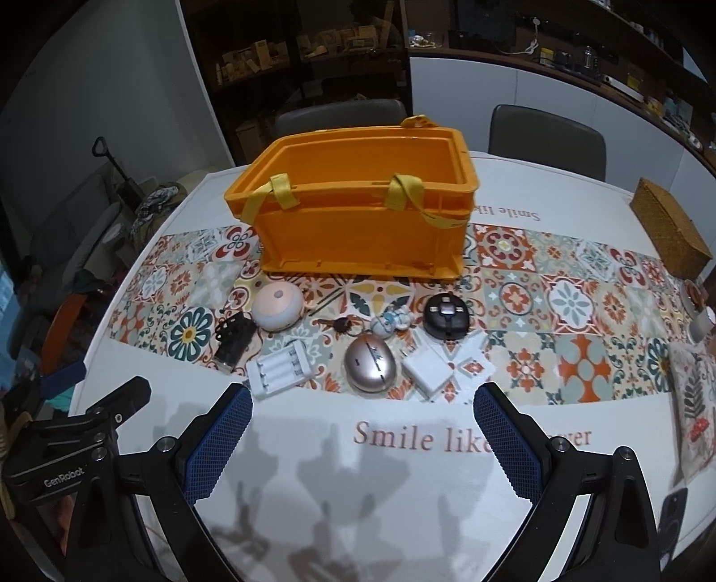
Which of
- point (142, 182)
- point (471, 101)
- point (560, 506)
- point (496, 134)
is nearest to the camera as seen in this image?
point (560, 506)

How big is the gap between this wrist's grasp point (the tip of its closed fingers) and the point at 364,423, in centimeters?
15.9

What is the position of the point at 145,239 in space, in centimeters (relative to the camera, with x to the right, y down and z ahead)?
(-107.7, -34.5, 103.3)

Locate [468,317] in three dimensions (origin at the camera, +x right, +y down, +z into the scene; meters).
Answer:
(0.119, 0.010, 0.293)

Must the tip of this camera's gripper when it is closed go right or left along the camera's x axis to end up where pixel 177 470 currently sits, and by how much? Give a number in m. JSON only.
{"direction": "left", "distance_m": 0.057}

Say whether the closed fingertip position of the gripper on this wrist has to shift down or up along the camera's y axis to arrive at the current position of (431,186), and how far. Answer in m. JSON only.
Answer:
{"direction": "up", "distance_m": 0.152}

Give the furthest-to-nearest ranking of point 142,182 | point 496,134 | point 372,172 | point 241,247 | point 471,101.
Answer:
point 142,182 → point 471,101 → point 496,134 → point 241,247 → point 372,172

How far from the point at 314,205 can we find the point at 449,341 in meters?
0.213

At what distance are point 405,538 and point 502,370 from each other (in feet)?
0.678

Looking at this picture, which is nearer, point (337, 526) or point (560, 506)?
point (560, 506)

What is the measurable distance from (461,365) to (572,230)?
1.180ft

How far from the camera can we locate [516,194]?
0.452 meters

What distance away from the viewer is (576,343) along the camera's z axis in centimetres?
27.4

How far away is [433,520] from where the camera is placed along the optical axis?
0.200m

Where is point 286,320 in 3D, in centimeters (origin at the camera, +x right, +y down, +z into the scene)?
(-9.1, 1.5, 32.5)

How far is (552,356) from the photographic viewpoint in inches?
10.71

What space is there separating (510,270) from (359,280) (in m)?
0.216

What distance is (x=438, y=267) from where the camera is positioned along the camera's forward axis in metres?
0.343

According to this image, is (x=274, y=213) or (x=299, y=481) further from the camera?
(x=274, y=213)

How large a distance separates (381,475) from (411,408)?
7.6cm

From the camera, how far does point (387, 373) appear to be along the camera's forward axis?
0.269 m

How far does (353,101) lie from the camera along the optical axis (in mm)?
593

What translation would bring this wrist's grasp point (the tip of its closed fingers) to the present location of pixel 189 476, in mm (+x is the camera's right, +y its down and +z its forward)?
(-53, 14, -70)

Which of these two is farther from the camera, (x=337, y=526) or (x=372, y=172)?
(x=372, y=172)

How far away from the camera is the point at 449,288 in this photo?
346 millimetres

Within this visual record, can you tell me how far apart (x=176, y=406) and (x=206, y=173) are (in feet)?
5.213

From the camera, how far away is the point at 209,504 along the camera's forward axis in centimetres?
22.2
